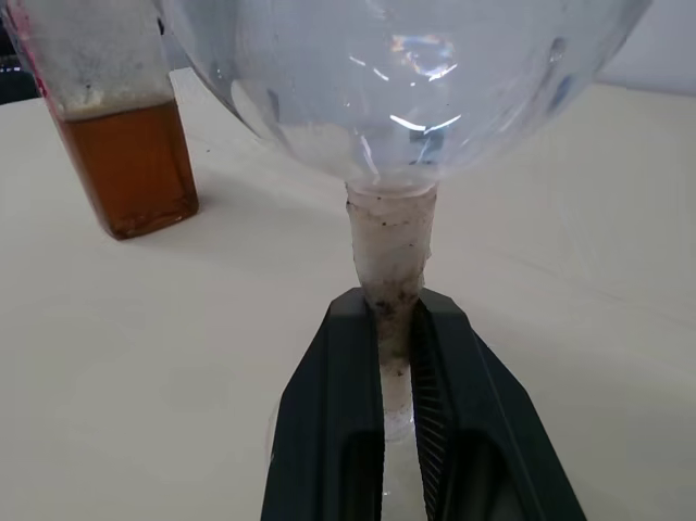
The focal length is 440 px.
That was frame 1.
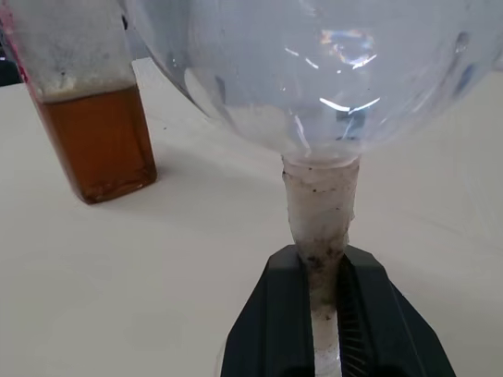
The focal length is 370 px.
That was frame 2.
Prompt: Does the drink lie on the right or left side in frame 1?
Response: left

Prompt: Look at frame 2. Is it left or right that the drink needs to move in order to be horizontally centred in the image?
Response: right

